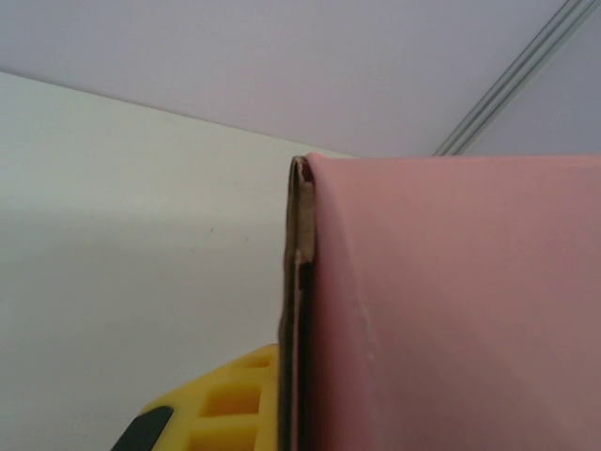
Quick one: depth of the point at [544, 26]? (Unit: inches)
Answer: 23.8 in, roughly.
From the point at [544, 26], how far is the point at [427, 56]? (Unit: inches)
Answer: About 8.4 in, straight-line.
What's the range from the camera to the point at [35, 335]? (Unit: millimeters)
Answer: Its depth is about 242 mm.
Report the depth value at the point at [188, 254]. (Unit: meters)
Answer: Depth: 0.354 m.
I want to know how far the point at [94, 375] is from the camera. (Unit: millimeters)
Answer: Close to 243 mm.
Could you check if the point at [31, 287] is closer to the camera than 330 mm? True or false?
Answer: true
